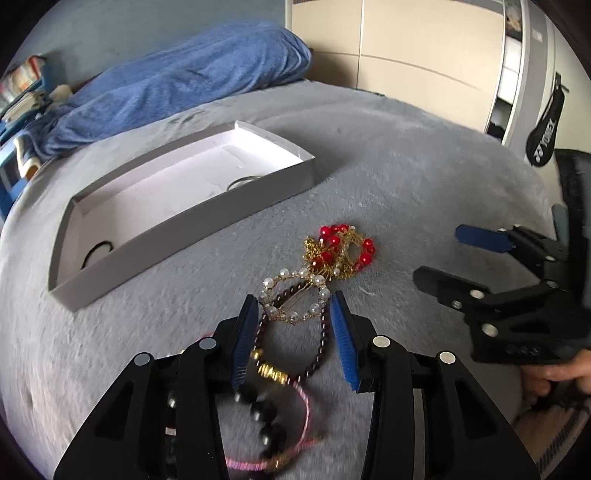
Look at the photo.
Q1. distance from camera to the grey bed cover at (406, 177)?
A1. 269 millimeters.

Q2. What is the direct line distance between the grey bed cover at (406, 177) and the point at (405, 69)?
A2. 1216 millimeters.

Q3. What is the direct line distance between the point at (408, 375) and the point at (365, 231)?
A3. 156 millimeters.

Q4. quick q: the point at (169, 72) under 2000 millimeters from the cam? Answer yes or no.
A4. Yes.

Q5. Estimate how far from the lens the point at (408, 375) is.
A5. 56 millimeters.

Q6. distance the point at (169, 72) and the point at (443, 313)
A6. 1100 millimeters.

Q7. Taking the point at (365, 231) as the closer one, how much farther is the point at (220, 166)?
A7. 82 millimeters.

Q8. Tell which is farther away: the point at (287, 431) or the point at (443, 313).
A8. The point at (443, 313).

